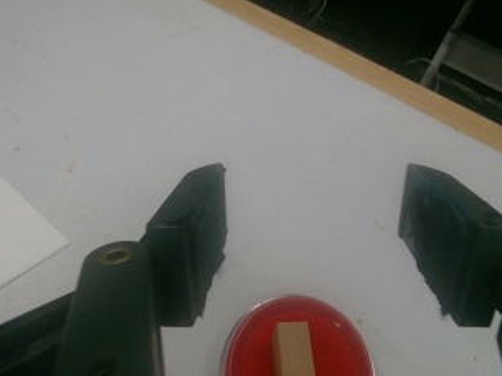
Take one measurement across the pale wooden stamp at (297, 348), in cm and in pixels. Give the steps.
True size ≈ 1.6 cm
Opposite edges: (274, 348), (310, 348)
Apparent size = 310 - 274 = 36 px
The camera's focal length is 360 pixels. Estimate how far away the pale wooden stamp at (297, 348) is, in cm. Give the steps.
Depth = focal length · true size / apparent size = 360 · 1.6 / 36 = 16.0 cm
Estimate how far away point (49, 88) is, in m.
0.303
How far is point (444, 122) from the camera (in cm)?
39.2
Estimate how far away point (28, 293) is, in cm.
18.9
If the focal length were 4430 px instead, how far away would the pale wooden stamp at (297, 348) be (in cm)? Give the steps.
Depth = focal length · true size / apparent size = 4430 · 1.6 / 36 = 196.9 cm
